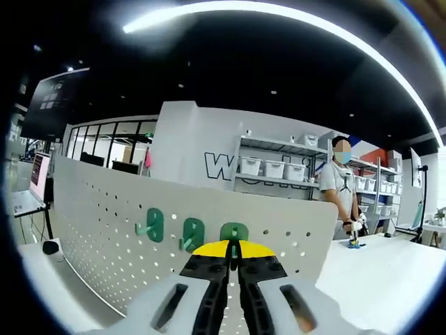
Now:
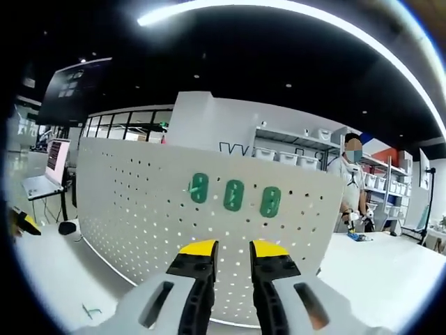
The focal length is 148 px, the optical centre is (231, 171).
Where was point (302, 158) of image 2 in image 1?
[289, 166]
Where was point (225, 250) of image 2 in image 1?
hidden
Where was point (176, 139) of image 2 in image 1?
[161, 151]
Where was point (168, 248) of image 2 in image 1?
[139, 281]
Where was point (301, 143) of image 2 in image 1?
[287, 150]
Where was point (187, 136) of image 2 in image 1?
[171, 147]
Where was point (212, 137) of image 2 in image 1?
[197, 148]
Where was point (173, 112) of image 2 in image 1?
[158, 123]
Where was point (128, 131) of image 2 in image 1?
[114, 142]
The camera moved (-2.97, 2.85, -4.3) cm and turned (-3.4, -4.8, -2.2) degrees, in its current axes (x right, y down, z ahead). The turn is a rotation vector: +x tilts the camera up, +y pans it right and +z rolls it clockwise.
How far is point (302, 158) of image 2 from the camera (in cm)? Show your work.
In image 1: (289, 166)
Lens distortion: too large to triangulate
Depth by eye ~ 199.0 cm
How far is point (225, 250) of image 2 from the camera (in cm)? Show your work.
In image 1: hidden, so can't triangulate
Depth by eye ~ 20.3 cm
